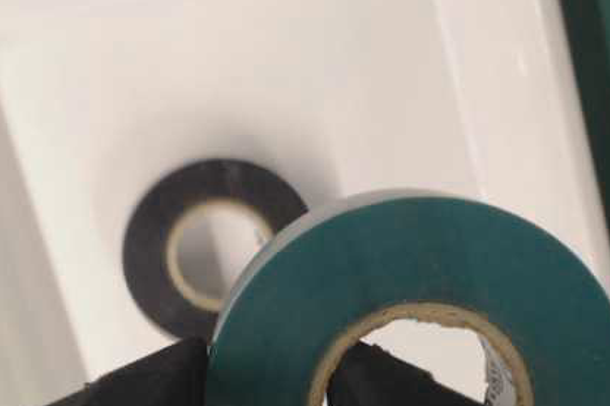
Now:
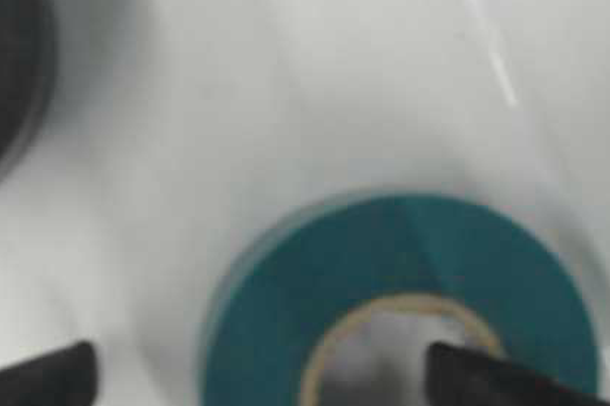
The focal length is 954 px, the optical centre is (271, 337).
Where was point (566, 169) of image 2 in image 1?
hidden
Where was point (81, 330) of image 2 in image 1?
hidden
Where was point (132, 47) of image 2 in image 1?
hidden
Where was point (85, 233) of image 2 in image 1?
hidden
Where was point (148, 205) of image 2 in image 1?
hidden
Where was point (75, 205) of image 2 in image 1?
hidden
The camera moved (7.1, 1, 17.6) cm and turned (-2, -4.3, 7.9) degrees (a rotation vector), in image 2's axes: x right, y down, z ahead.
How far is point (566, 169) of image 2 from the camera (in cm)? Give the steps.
In image 1: hidden, so can't triangulate
Depth by eye ≈ 18.3 cm
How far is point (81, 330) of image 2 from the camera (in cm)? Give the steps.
In image 1: hidden, so can't triangulate
Depth by eye ≈ 17.8 cm
